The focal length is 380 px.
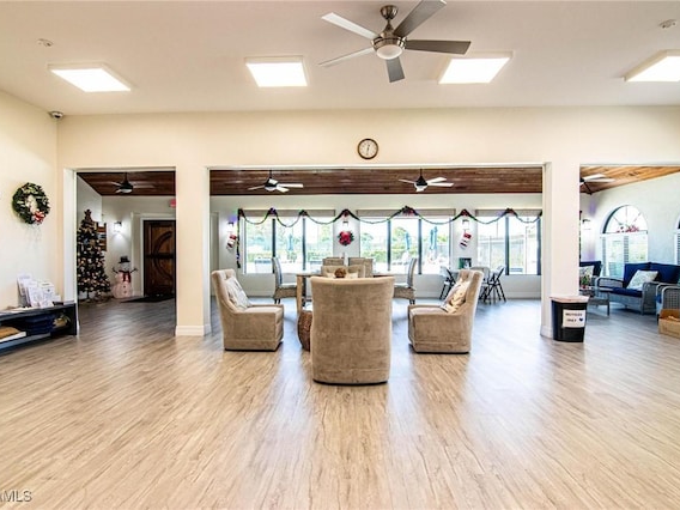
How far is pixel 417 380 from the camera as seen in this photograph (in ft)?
11.1

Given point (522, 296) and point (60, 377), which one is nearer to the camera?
point (60, 377)

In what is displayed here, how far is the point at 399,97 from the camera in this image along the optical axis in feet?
15.3

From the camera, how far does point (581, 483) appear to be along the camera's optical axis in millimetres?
1899

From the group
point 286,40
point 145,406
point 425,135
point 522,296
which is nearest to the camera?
point 145,406

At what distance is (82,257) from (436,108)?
839 centimetres

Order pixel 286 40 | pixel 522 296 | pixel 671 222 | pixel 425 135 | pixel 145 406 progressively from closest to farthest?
pixel 145 406 < pixel 286 40 < pixel 425 135 < pixel 671 222 < pixel 522 296

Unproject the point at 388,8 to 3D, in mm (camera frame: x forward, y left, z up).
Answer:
(2884, -366, 1867)

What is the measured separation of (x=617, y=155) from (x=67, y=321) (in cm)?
760

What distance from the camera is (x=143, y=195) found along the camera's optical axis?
9.76m

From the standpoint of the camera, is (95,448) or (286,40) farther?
(286,40)

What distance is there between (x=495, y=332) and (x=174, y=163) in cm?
509

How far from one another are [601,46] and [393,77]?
194cm

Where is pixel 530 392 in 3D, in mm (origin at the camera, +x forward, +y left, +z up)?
(3124, -1554, -1117)

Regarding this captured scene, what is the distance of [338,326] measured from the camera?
3.16m

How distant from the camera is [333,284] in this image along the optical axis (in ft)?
10.2

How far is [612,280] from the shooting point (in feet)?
26.5

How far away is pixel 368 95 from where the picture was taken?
15.0ft

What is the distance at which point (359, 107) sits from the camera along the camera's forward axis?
495 cm

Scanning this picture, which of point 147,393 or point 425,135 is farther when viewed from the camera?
point 425,135

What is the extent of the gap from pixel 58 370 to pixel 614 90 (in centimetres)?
671

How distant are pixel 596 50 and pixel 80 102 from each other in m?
5.73

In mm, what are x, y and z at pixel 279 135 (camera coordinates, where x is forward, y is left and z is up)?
(5077, 815, 1602)
